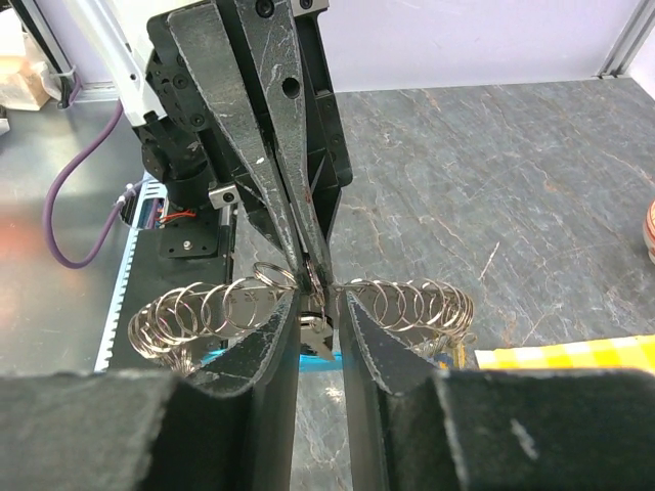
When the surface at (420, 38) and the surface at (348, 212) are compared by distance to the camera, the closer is the surface at (348, 212).
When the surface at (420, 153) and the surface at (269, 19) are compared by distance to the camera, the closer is the surface at (269, 19).
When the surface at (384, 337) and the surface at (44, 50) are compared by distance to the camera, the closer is the surface at (384, 337).
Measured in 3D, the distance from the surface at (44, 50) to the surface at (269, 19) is 699 mm.
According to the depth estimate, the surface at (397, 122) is 649 mm from the camera.
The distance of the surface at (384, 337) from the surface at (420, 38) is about 739 mm.
